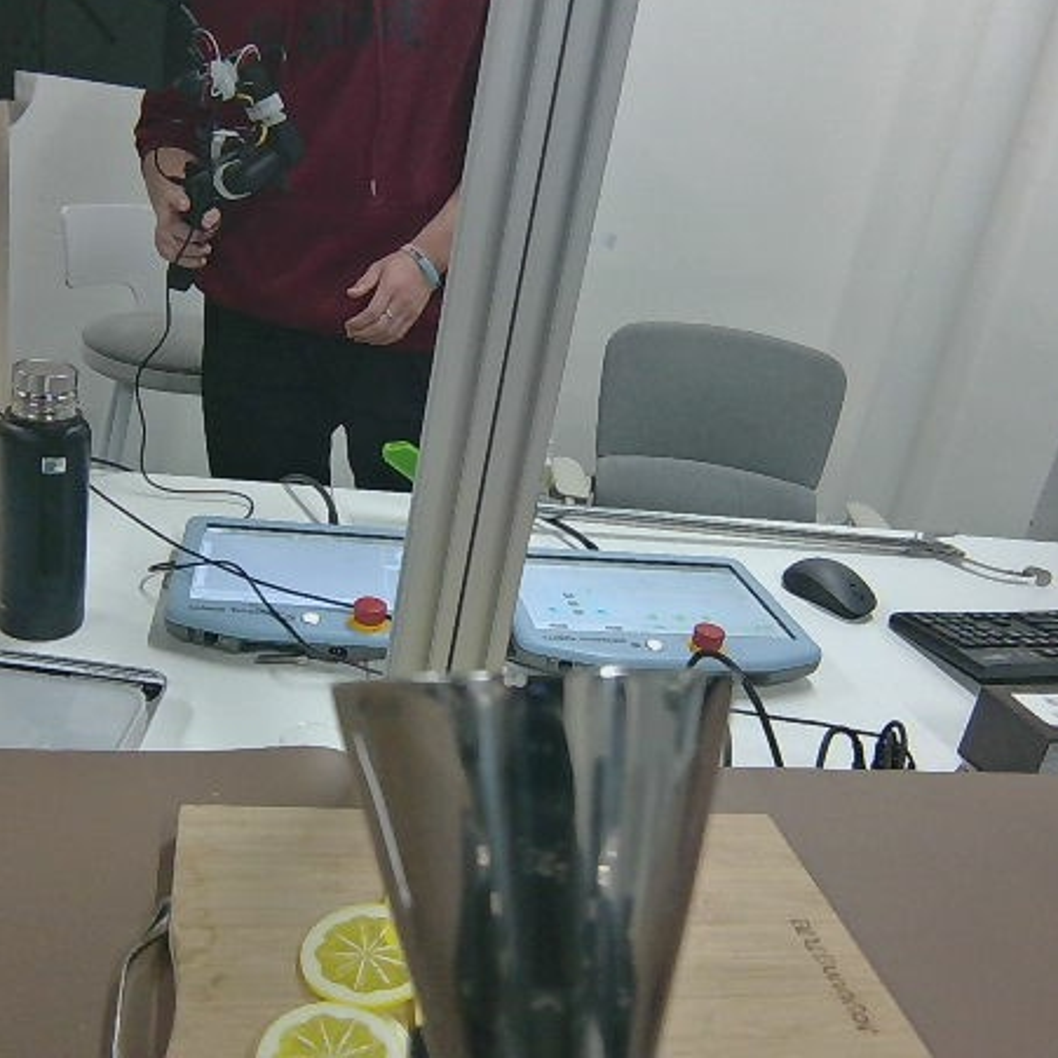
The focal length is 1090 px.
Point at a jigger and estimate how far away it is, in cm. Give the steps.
Position in the image: (533, 805)
Opposite edges: (378, 863), (695, 863)
Apparent size = 695 - 378 = 317 px
True size ≈ 3.8 cm
Depth = focal length · true size / apparent size = 1090 · 3.8 / 317 = 13.1 cm
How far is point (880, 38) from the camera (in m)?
2.502
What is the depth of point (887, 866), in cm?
62.2
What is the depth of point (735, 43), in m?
2.469
